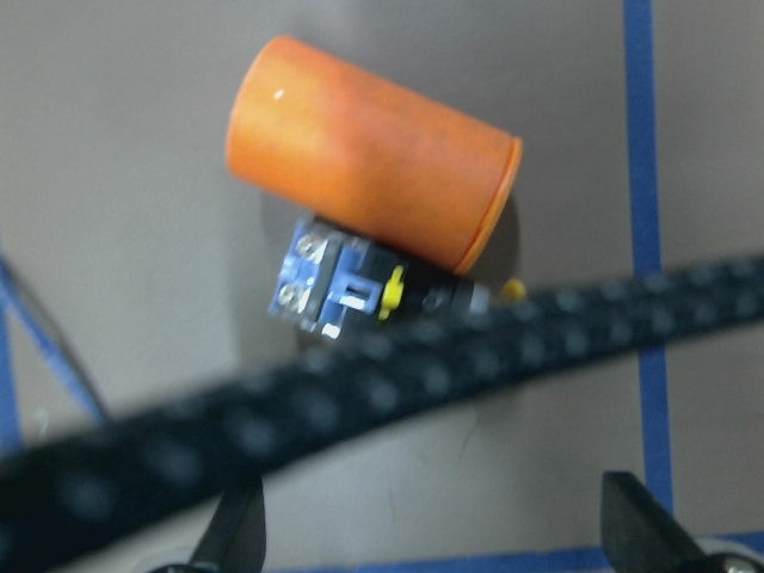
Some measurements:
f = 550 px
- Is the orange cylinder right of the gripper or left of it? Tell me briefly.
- Left, judging by the image.
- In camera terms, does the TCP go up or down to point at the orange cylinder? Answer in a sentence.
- Camera frame says up.
